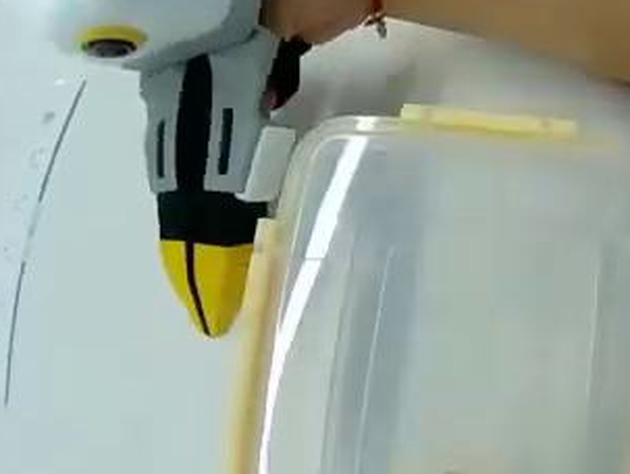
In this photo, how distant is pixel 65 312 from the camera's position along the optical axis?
0.292 meters

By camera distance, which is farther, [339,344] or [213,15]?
[339,344]

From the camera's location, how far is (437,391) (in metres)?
0.190

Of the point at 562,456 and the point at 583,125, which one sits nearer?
the point at 562,456

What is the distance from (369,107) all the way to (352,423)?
0.171 meters

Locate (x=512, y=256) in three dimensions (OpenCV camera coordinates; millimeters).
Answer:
(94, 9, 195)

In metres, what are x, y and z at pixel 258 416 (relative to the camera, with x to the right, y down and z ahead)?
(-0.033, 0.093, 0.218)

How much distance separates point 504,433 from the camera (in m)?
0.174

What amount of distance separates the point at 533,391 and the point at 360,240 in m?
0.114

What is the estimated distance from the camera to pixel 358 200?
0.754 feet

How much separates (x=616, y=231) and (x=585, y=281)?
32mm

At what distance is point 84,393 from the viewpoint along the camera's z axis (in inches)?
10.53

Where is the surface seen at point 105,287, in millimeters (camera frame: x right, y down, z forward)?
(-149, 31, 280)

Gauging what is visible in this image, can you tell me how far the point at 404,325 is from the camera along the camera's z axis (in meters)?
0.204

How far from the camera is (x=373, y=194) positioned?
0.228 meters

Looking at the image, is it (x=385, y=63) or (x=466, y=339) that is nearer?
(x=466, y=339)

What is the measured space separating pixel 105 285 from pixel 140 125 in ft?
0.387

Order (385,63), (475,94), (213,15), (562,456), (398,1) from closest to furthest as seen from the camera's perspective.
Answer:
(213,15)
(562,456)
(398,1)
(475,94)
(385,63)

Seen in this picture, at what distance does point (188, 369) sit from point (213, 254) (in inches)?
3.63

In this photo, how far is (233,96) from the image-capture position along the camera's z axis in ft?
0.554

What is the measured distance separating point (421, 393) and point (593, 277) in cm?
10.1

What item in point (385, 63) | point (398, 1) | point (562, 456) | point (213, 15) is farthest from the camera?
point (385, 63)

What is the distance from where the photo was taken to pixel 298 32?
0.189m
